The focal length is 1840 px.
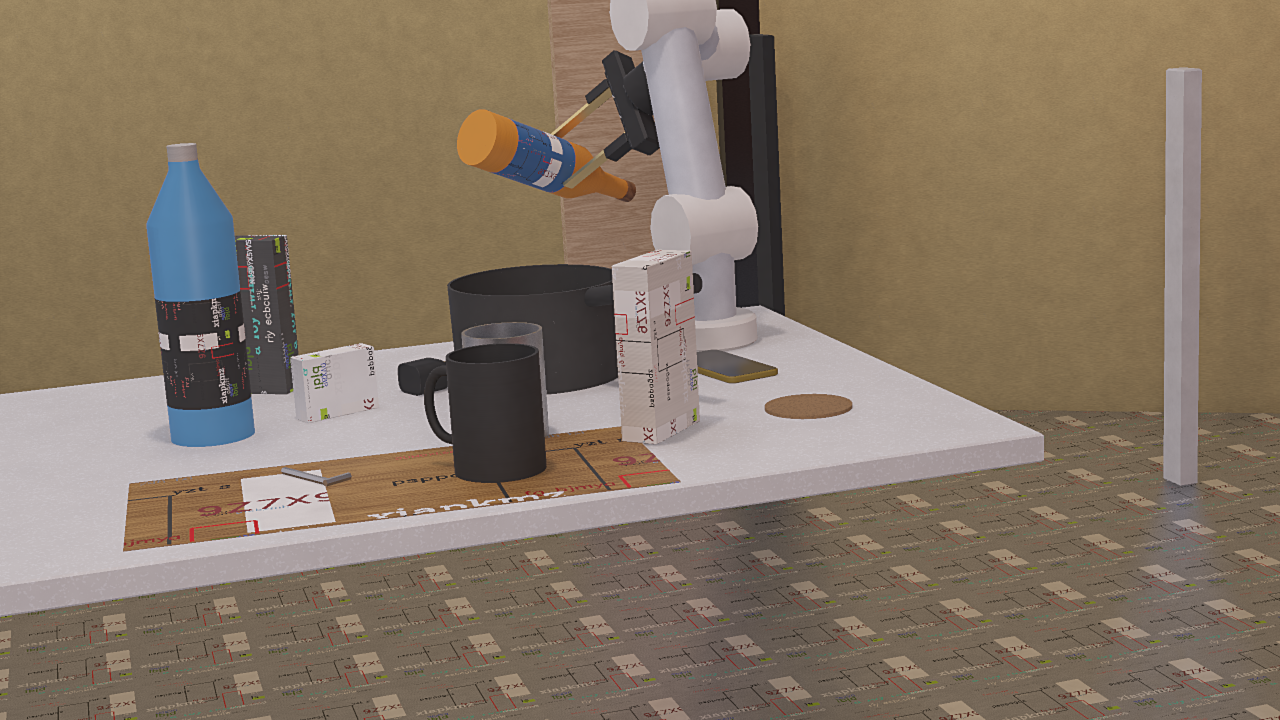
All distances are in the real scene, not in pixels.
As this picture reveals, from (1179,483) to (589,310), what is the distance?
269.0 centimetres

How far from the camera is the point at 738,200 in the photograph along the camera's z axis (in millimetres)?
2240

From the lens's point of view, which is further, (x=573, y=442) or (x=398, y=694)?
(x=398, y=694)

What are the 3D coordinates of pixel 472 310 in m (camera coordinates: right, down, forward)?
(-0.188, -0.056, 2.069)

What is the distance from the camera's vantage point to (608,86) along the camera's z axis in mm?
2491

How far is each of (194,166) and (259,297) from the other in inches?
10.18

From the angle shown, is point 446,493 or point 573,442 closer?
point 446,493

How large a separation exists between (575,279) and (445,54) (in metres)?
3.27

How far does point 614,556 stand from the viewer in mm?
4107

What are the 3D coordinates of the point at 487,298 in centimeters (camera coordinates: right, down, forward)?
(-17.0, -6.8, 205.2)

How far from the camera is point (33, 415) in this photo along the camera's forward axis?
210.8 centimetres

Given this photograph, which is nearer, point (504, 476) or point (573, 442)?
point (504, 476)

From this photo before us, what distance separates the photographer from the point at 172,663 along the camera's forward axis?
3.62 m

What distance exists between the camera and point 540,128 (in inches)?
209.96

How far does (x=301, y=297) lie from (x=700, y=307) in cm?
359.1

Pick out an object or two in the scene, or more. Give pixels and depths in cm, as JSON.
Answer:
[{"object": "coaster", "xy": [808, 406], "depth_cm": 193.4}, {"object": "box", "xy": [334, 382], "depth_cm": 201.2}]

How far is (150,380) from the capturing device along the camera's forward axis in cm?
225.6

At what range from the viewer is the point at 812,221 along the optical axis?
204.12 inches
